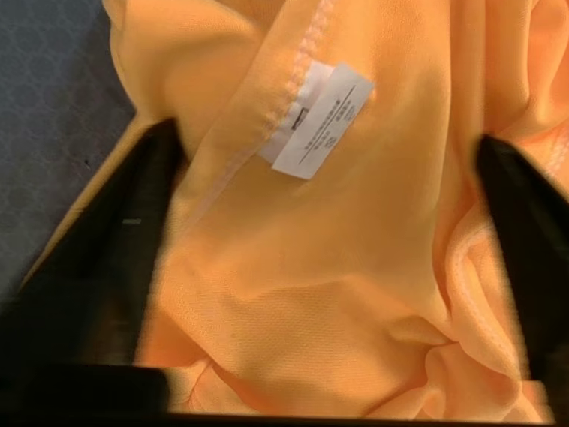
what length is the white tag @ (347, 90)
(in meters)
0.026
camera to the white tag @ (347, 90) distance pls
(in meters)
0.100
